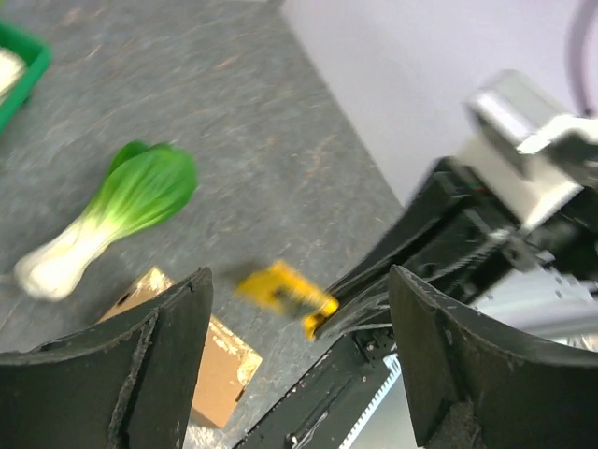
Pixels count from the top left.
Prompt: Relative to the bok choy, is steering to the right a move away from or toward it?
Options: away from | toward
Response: away from

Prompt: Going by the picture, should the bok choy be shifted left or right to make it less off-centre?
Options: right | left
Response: right

